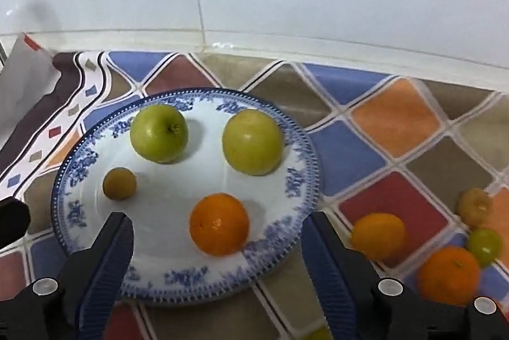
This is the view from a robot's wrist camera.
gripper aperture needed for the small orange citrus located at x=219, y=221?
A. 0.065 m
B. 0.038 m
B. 0.038 m
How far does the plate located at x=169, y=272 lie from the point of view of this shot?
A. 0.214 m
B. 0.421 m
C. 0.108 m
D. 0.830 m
A. 0.214 m
